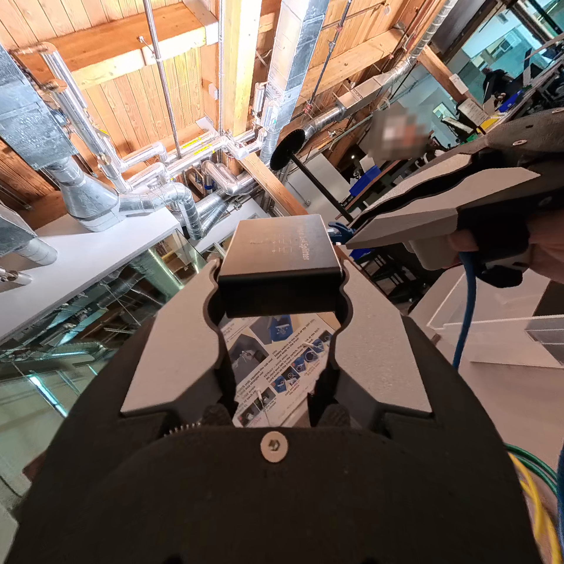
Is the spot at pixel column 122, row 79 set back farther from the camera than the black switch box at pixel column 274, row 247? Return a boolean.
true
